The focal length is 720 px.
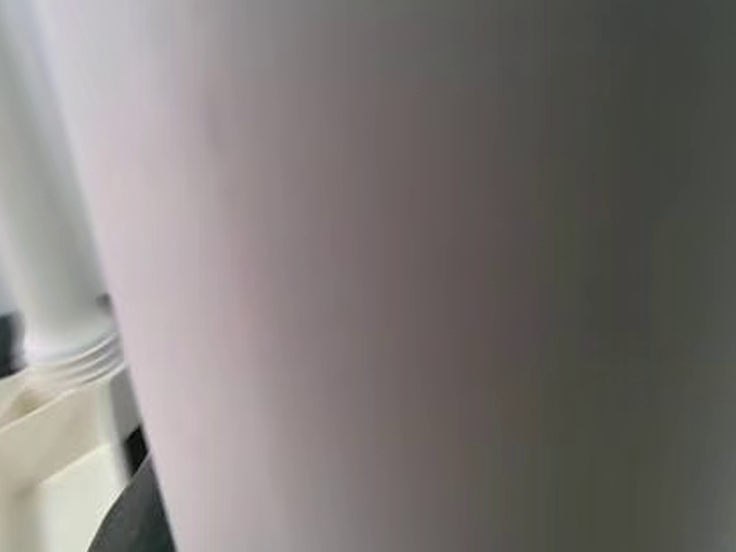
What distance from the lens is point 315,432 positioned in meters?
0.05

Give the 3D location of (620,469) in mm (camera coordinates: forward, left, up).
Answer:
(51, -18, -14)

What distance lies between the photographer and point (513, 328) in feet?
0.15

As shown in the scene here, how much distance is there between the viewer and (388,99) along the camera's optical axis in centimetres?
3.9

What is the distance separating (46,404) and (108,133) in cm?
29.0

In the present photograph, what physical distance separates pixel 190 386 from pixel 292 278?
13mm

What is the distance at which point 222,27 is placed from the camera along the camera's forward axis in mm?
39

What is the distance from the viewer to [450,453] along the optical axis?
0.157ft

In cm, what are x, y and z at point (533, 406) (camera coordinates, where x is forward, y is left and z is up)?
(4.7, -1.1, -0.9)

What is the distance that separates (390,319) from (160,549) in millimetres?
35

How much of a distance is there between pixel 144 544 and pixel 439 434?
1.25 inches

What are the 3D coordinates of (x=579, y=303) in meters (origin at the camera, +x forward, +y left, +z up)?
(0.045, -0.013, -0.002)

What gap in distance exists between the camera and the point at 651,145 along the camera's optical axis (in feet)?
0.14

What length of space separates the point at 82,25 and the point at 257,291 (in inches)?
0.76

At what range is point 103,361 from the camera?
30.5 centimetres

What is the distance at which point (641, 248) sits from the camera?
0.04m

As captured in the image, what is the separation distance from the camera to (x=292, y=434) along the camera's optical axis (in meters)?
0.05

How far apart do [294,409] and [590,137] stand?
2.5cm
